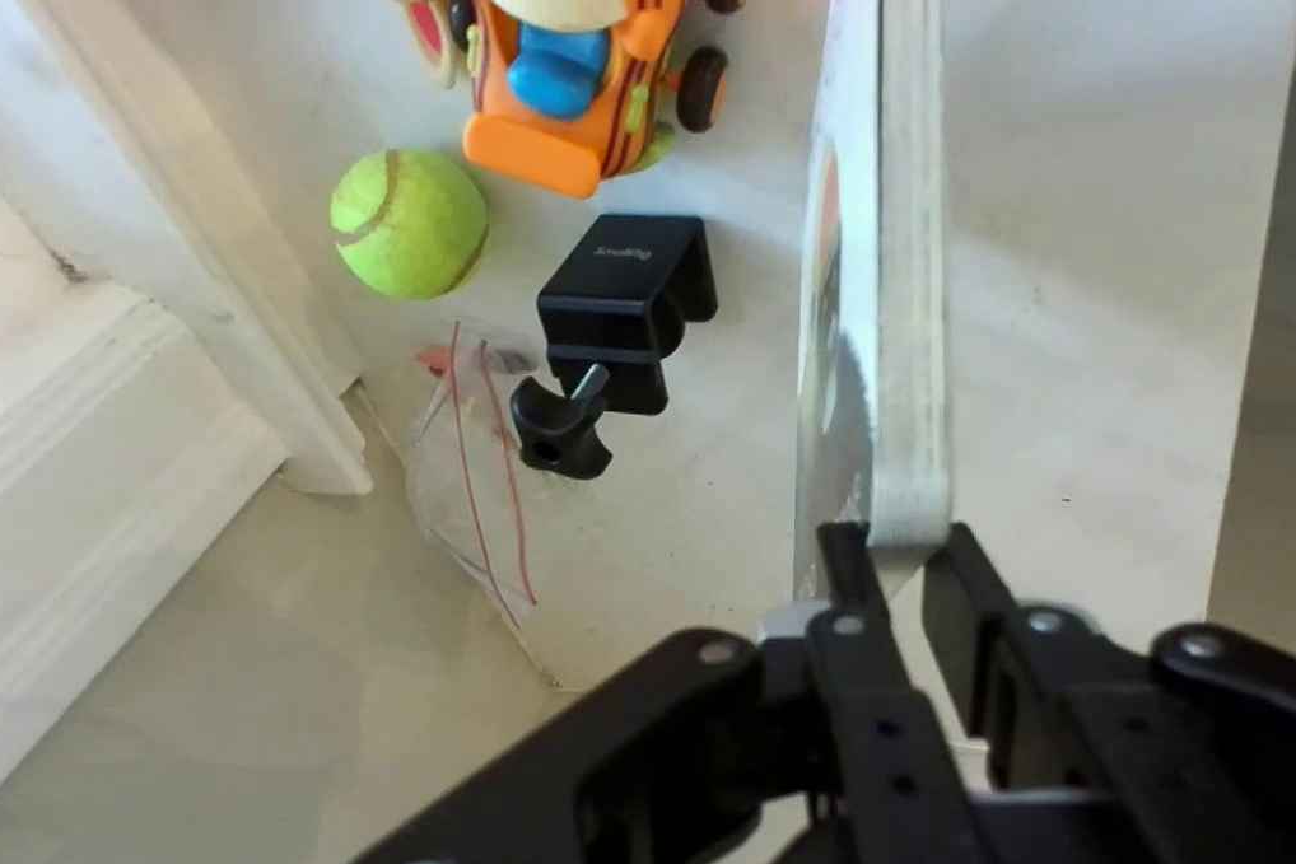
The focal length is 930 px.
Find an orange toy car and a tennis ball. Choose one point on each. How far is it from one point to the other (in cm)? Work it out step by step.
Orange toy car: pixel (572, 96), depth ≈ 31.2 cm
Tennis ball: pixel (409, 222), depth ≈ 38.8 cm
Difference across the image ≈ 8.4 cm
Depth difference = 38.8 - 31.2 = 7.6 cm
Total distance = √(difference across the image² + depth difference²) = √(8.4² + 7.6²) = 11.3 cm
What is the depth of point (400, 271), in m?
0.396
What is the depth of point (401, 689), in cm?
61.6
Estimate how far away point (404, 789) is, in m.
0.616
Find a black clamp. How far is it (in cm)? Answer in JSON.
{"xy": [625, 300], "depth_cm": 36.1}
